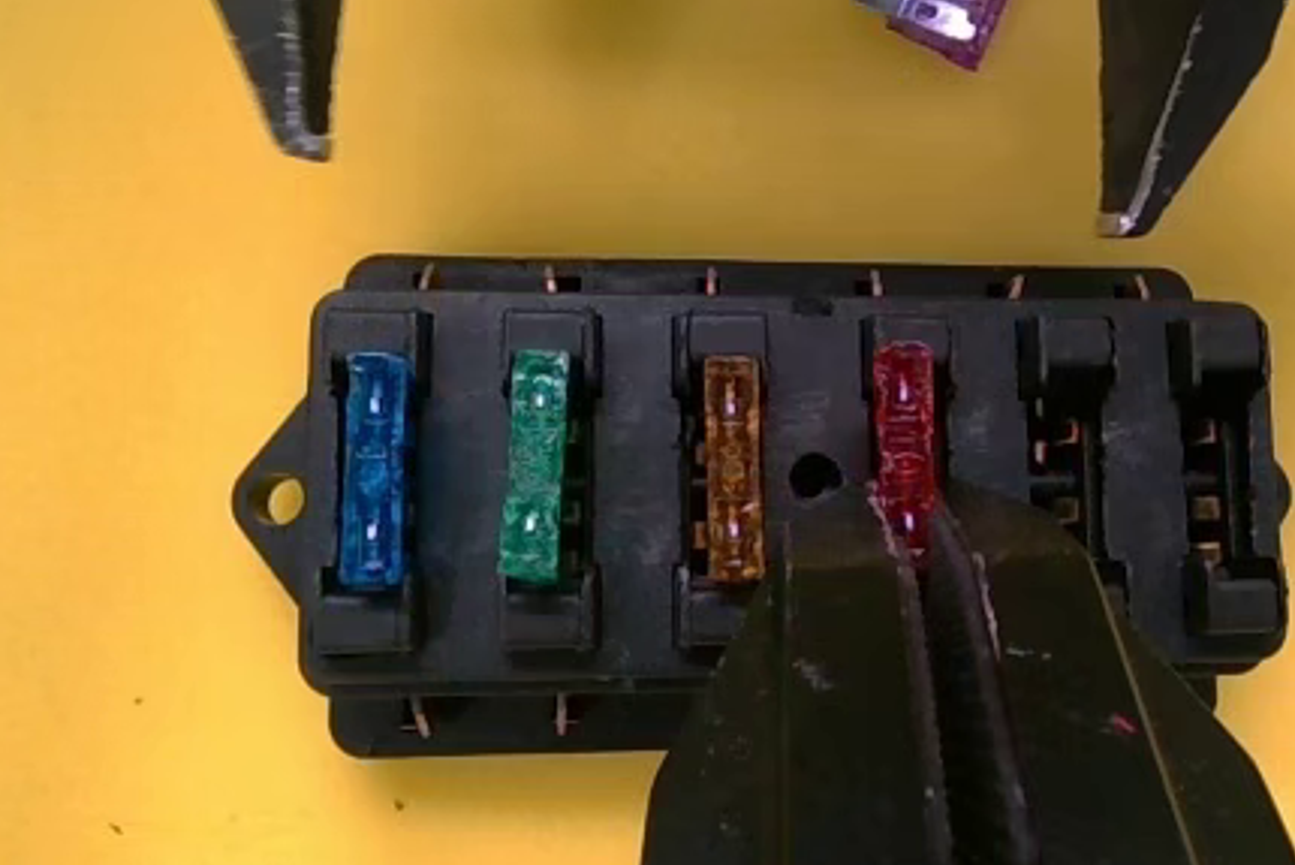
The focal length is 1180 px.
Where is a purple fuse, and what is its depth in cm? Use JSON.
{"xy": [944, 7], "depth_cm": 14.2}
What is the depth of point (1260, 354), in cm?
11.0
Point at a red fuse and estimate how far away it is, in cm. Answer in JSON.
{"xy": [904, 363], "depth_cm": 10.6}
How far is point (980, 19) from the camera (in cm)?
14.2
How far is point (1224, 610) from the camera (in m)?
0.11
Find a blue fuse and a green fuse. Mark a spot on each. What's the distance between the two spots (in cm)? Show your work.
Blue fuse: pixel (374, 459), depth: about 10.0 cm
Green fuse: pixel (537, 393), depth: about 10.2 cm
Difference across the image: about 1.5 cm
Depth difference = 10.2 - 10.0 = 0.2 cm
Distance = sqrt(difference across the image^2 + depth difference^2) = sqrt(1.5^2 + 0.2^2) = 1.5 cm
